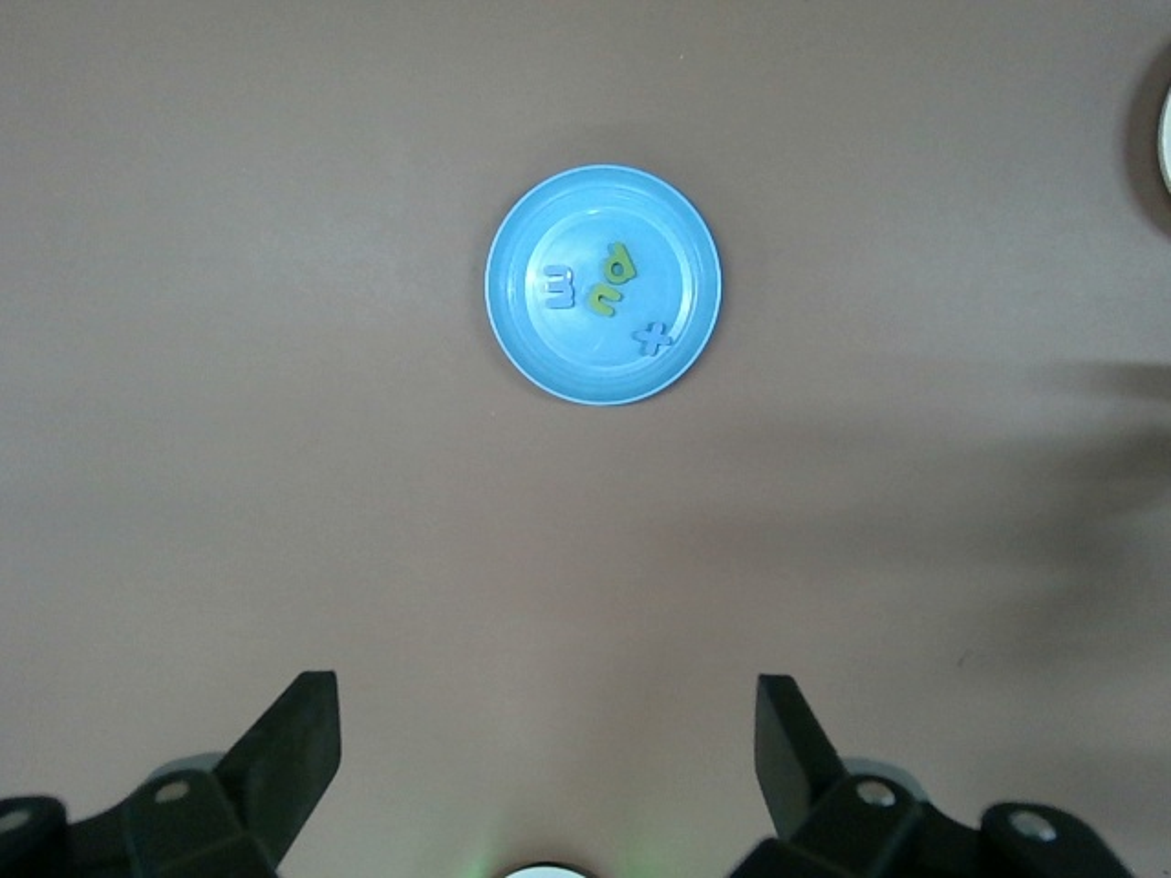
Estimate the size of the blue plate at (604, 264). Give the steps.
Real span ≈ 19.7 cm
Edges: (602, 167), (602, 403)
Apparent span = 403 - 167 = 236 px
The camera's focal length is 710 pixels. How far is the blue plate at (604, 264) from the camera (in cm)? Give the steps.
Depth = focal length × real span / apparent span = 710 × 19.7 / 236 = 59.3 cm
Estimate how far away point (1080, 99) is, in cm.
58.2
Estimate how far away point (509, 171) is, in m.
0.608
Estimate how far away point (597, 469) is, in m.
0.649
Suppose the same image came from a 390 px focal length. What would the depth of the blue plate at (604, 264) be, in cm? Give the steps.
Depth = focal length × real span / apparent span = 390 × 19.7 / 236 = 32.6 cm
